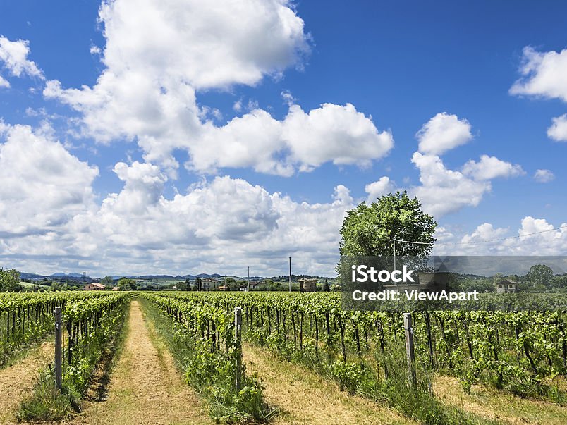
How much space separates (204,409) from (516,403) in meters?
5.69

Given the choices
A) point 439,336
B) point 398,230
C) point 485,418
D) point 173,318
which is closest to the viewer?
point 485,418

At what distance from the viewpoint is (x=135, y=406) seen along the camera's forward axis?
809 centimetres

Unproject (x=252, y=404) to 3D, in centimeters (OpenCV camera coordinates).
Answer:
(-52, 325, 723)

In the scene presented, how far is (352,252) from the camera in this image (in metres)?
37.0

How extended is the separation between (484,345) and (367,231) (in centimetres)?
2655

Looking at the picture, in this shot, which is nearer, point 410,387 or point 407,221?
point 410,387

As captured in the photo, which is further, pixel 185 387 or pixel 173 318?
pixel 173 318

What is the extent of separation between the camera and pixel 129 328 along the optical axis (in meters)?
22.5

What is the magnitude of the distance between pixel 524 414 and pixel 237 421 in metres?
4.84

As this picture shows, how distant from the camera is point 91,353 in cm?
1098

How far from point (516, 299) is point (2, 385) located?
21783 millimetres

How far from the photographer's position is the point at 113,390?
918 centimetres

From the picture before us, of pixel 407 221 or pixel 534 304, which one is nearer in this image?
pixel 534 304

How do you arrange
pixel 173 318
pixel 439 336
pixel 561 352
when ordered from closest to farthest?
pixel 561 352, pixel 439 336, pixel 173 318

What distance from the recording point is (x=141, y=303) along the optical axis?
1920 inches

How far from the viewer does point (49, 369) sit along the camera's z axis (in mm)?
8124

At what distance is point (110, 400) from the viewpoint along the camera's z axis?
8437 mm

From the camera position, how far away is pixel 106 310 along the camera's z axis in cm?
1957

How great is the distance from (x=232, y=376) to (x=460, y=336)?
651 centimetres

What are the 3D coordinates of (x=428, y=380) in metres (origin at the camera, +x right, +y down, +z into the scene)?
(2.48, 2.90, 7.43)

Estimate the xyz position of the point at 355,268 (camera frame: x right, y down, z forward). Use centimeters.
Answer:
(587, 460, 3544)

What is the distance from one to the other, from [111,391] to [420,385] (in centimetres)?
635
